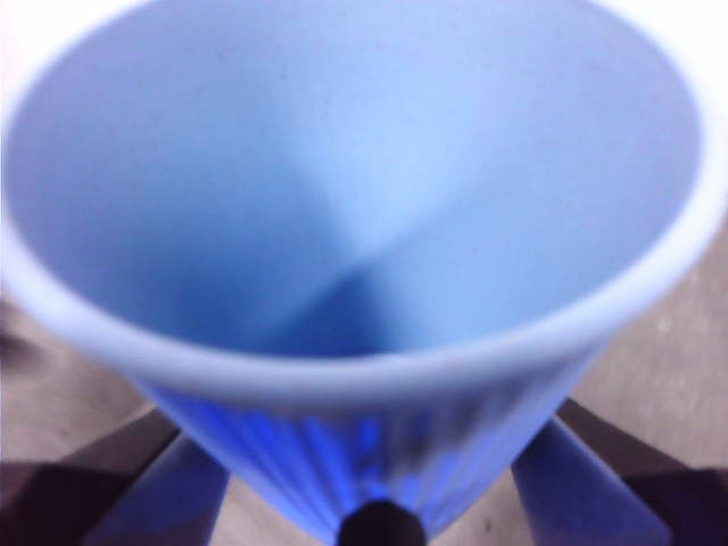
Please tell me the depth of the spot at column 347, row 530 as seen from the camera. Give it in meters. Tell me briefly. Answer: About 0.070 m from the camera.
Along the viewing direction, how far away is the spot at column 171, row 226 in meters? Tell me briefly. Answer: Approximately 0.094 m.
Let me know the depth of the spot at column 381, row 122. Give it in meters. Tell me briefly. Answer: Roughly 0.107 m from the viewpoint.
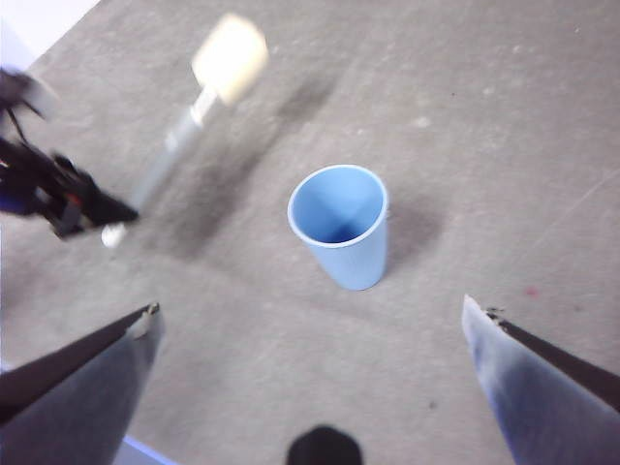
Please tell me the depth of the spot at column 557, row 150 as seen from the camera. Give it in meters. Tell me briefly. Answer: About 0.458 m from the camera.
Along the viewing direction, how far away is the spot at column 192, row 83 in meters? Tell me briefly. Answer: Approximately 0.673 m.
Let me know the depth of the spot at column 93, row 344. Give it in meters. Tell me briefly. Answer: Roughly 0.099 m from the viewpoint.
